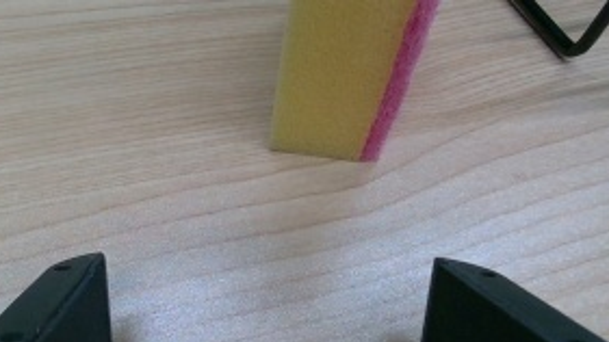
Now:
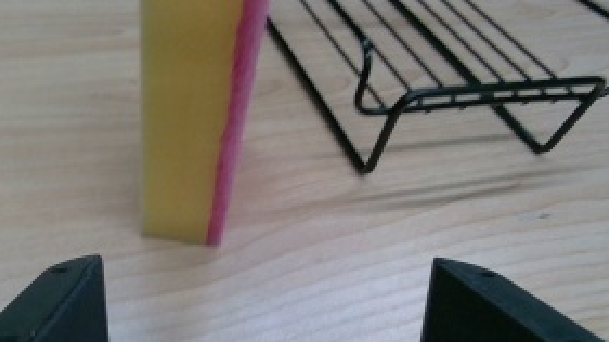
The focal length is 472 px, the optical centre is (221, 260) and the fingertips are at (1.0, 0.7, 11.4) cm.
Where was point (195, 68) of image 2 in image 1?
out of view
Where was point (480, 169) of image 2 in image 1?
out of view
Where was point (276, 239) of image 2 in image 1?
[455, 150]
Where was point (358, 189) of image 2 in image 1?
[563, 79]
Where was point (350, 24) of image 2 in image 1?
out of view
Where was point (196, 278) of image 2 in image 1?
[349, 205]
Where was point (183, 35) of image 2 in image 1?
out of view
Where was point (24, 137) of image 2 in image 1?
[107, 32]
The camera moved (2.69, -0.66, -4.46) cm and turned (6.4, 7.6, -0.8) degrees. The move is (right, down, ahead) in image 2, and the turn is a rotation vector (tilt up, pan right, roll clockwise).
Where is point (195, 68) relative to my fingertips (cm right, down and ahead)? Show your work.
In image 1: out of view, so can't triangulate
Depth by eye ≈ 12.6 cm
Right of the camera = (x - centre x) · depth / focal length = (195 - 221) · 12.6 / 472 = -0.7 cm
Down from the camera = (y - centre y) · depth / focal length = (68 - 260) · 12.6 / 472 = -5.1 cm
Offset = (right, down, depth) - fingertips = (-0.7, -5.1, 12.6) - (1.0, 0.7, 11.4) = (-1.7, -5.8, 1.2) cm
Between the fingers? no
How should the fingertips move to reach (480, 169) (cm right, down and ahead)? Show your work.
In image 1: out of view, so can't triangulate
Depth by eye ≈ 23.1 cm
Right of the camera = (x - centre x) · depth / focal length = (480 - 221) · 23.1 / 472 = 12.7 cm
Down from the camera = (y - centre y) · depth / focal length = (169 - 260) · 23.1 / 472 = -4.5 cm
Offset = (right, down, depth) - fingertips = (12.7, -4.5, 23.1) - (1.0, 0.7, 11.4) = (11.7, -5.2, 11.7) cm
Between the fingers? no
